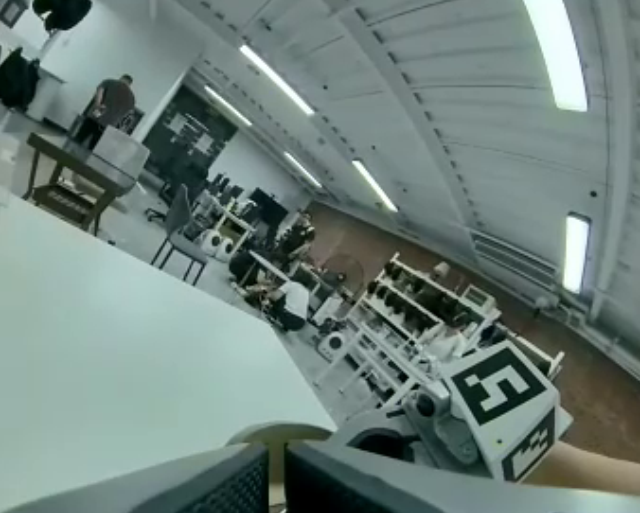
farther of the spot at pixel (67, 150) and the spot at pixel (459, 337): spot at pixel (459, 337)
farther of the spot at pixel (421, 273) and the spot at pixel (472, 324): spot at pixel (421, 273)
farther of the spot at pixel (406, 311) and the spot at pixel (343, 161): spot at pixel (343, 161)
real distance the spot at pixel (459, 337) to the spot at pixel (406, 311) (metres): 1.53
